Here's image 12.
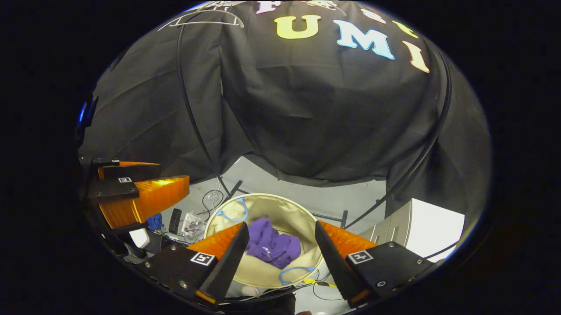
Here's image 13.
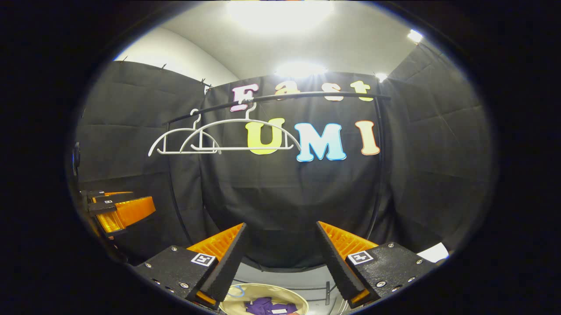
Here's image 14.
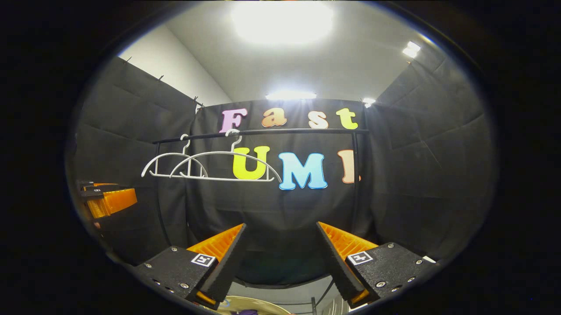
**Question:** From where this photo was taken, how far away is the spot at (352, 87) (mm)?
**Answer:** about 2197 millimeters

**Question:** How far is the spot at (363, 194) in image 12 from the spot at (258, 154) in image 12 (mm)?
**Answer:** about 987 millimeters

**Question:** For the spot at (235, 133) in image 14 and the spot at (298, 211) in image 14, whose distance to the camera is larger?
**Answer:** the spot at (298, 211) in image 14

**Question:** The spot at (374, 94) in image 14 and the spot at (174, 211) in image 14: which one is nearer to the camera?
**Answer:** the spot at (174, 211) in image 14

